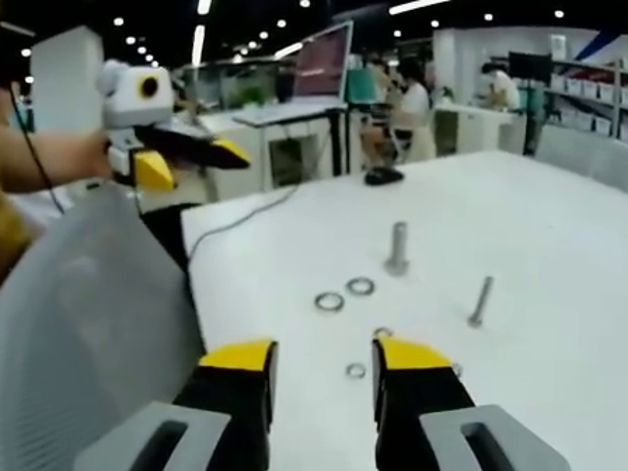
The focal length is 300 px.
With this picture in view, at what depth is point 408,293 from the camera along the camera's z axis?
1.111 feet

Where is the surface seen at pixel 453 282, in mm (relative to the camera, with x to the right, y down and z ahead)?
(176, 62, 347)

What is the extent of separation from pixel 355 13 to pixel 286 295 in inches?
84.90

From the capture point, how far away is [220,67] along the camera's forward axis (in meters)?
3.997

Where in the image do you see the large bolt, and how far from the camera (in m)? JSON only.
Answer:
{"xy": [398, 248], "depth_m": 0.360}

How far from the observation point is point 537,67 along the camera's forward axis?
2.183 metres

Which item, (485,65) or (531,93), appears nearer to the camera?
(531,93)

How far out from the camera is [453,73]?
158.78 inches

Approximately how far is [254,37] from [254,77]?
2.708 ft

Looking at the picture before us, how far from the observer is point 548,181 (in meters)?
0.676

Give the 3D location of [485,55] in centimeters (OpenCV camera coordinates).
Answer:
(275.0, -277.9, 349.3)

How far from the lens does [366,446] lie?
181mm

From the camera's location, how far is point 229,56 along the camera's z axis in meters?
4.142

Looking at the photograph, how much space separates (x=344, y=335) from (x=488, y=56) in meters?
5.062

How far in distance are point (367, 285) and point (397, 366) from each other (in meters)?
0.275

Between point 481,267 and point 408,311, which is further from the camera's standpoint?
point 481,267

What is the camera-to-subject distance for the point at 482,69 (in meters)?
3.441

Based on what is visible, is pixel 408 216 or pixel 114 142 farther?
pixel 408 216
